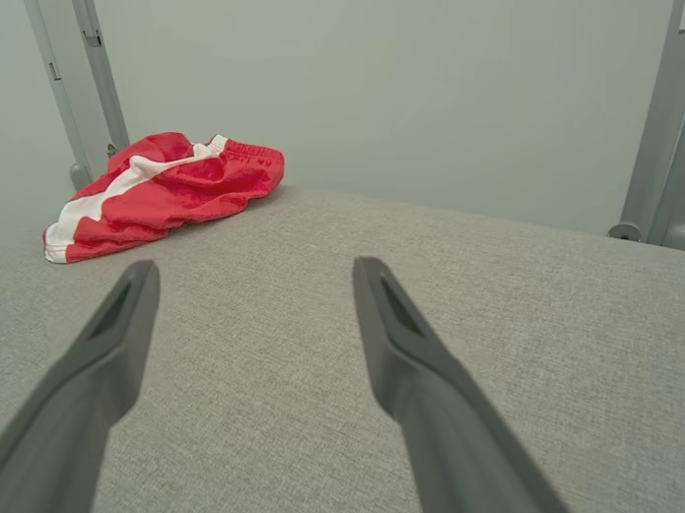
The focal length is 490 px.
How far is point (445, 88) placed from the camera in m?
0.642

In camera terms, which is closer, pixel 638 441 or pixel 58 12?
pixel 638 441

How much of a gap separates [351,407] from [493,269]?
16.2 centimetres

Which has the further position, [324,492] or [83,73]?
[83,73]

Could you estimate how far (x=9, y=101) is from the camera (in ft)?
2.344

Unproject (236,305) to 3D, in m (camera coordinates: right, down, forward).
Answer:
(-0.076, 0.036, 0.342)

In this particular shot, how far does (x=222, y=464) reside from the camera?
0.242 metres

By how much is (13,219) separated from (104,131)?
0.883 ft

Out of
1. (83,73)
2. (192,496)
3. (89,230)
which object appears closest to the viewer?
(192,496)

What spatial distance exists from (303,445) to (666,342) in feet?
0.697

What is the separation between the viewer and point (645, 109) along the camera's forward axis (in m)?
0.584

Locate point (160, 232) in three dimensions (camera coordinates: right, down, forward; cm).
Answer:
(-16.9, -2.1, 42.9)

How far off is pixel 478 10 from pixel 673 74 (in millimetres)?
210

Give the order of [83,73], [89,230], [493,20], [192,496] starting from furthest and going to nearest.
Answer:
[83,73], [493,20], [89,230], [192,496]

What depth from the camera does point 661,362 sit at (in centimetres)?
29.6

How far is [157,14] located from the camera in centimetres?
74.3

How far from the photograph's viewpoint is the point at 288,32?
67.4cm

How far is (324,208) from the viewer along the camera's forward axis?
470 mm

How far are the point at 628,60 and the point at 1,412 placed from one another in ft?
2.174

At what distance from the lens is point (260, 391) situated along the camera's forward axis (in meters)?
0.279

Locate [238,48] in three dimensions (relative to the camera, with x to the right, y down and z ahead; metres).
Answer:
(-0.158, -0.320, 0.717)

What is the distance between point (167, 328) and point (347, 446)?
0.148 metres
